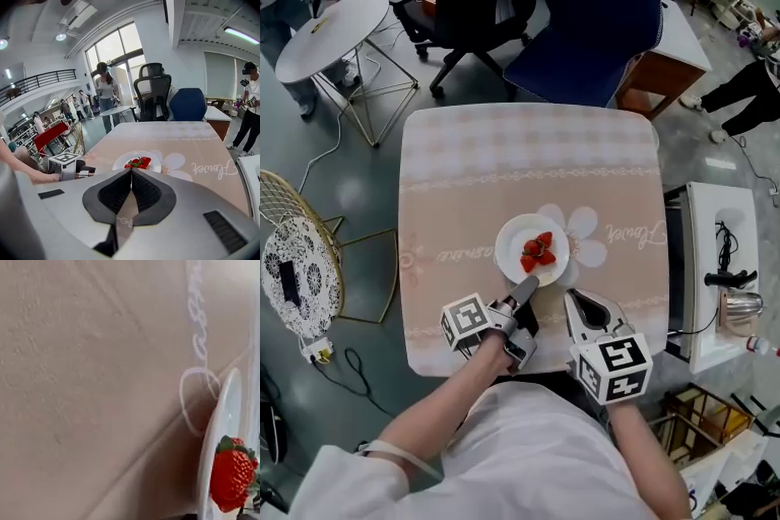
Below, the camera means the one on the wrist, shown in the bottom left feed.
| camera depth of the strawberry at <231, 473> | 9.6 cm |
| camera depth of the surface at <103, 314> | 6.1 cm |
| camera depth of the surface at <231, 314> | 14.0 cm |
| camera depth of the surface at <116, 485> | 7.0 cm |
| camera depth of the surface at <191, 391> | 10.7 cm |
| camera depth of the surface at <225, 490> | 9.5 cm |
